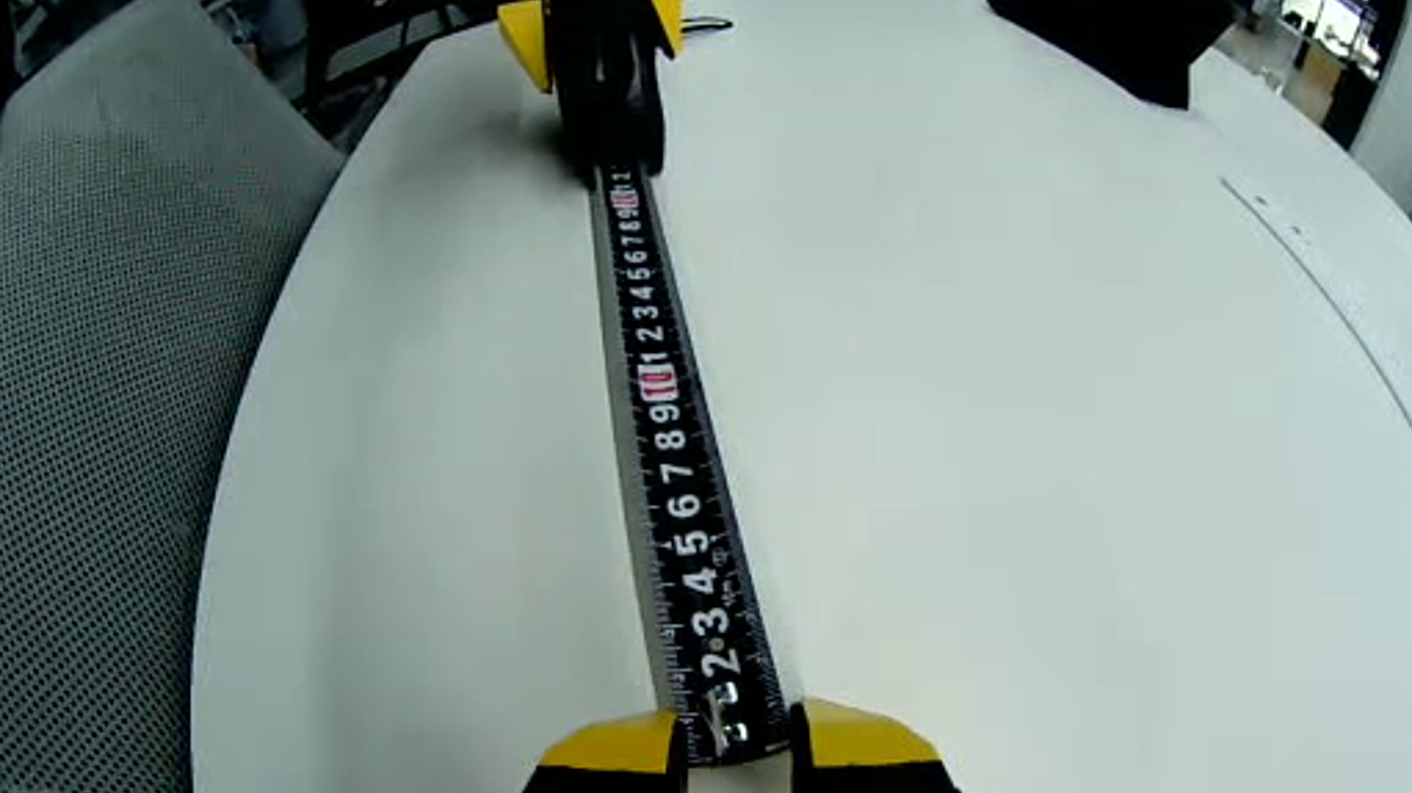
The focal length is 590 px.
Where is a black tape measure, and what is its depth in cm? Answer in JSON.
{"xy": [694, 587], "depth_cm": 13.5}
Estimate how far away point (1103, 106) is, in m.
0.312
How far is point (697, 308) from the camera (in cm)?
19.8
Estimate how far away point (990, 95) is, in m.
0.303
